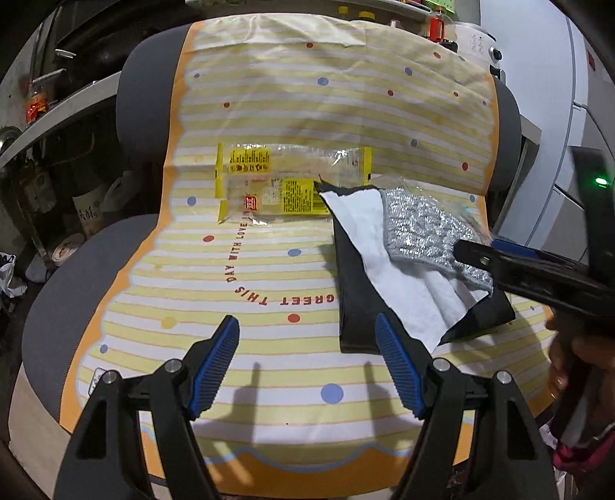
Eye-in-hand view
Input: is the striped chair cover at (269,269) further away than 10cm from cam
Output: yes
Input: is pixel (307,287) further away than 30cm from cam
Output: no
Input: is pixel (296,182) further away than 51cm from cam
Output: no
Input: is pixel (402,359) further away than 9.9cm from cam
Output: no
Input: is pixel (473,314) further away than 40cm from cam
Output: no
